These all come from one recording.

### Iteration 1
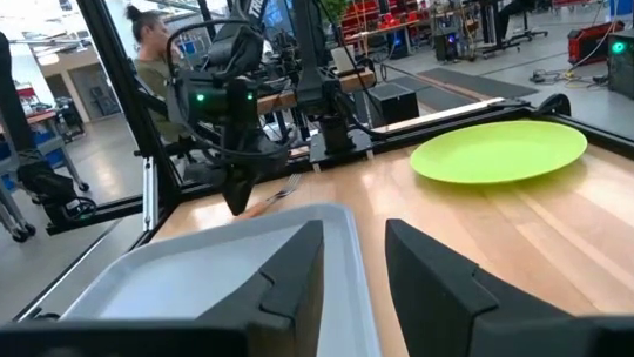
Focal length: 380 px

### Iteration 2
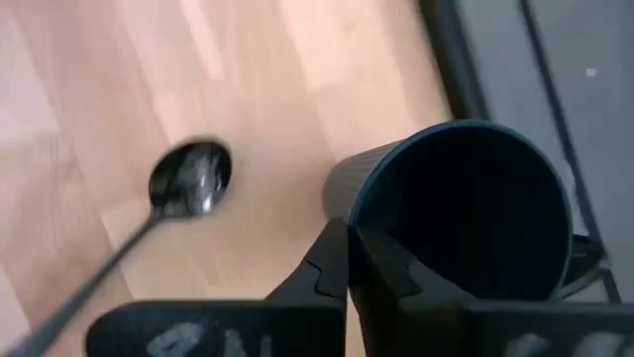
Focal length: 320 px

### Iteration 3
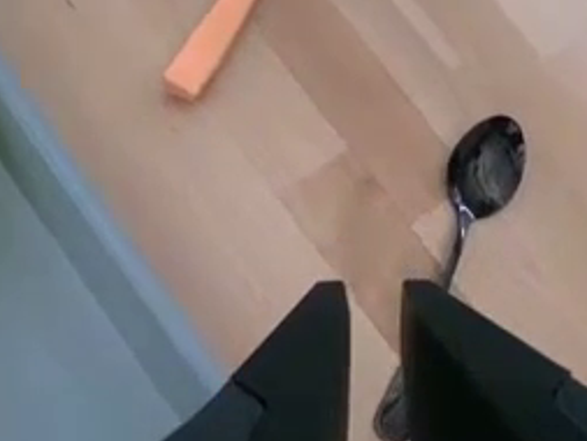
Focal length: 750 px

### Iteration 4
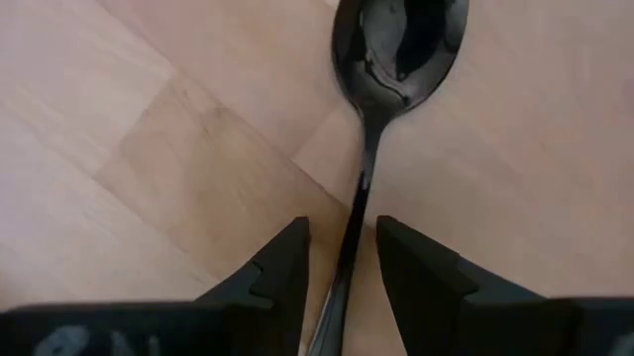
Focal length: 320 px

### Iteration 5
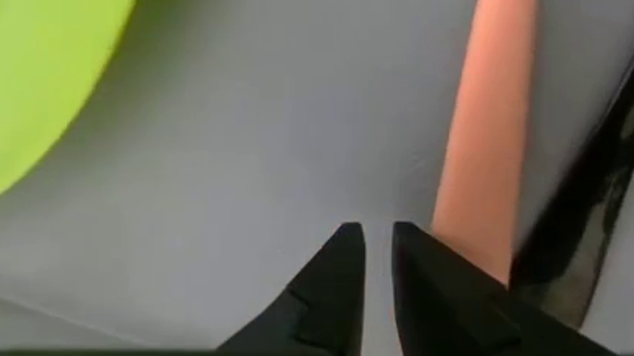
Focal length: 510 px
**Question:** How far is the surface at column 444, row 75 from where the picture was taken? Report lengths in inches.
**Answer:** 4.0 inches.

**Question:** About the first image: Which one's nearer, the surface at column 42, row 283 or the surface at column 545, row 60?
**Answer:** The surface at column 42, row 283.

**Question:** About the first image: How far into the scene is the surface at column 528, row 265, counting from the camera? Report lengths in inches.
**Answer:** 13.9 inches.

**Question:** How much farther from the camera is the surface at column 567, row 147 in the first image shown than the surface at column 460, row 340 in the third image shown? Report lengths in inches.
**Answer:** 17.6 inches.

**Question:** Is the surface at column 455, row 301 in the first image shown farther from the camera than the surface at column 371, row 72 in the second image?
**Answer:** No.

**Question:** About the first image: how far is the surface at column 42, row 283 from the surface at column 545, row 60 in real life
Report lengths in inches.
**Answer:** 206.7 inches.

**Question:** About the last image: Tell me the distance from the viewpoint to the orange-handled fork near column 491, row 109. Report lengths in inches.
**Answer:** 3.5 inches.

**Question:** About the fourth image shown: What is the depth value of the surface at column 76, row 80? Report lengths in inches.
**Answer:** 4.1 inches.

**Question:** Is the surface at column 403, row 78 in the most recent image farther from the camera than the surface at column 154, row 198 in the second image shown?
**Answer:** No.

